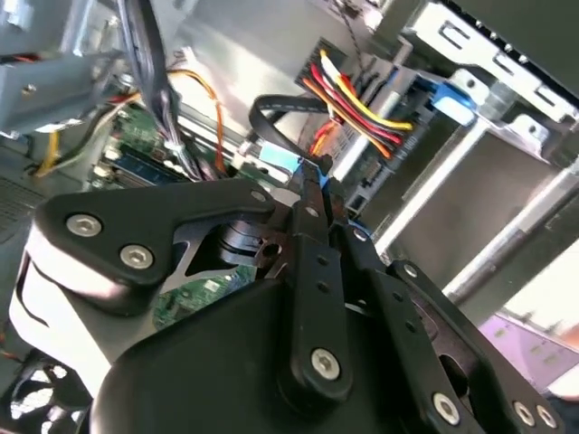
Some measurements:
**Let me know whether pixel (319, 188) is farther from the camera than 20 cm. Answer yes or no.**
No.

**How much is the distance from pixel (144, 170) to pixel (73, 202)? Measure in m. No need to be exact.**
That's roughly 0.24 m.

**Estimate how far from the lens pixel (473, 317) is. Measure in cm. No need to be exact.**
Looks like 18 cm.

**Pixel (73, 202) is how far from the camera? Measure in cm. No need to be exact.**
That's 7 cm.

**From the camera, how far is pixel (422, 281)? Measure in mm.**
Estimated at 112 mm.

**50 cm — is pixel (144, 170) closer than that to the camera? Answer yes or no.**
Yes.

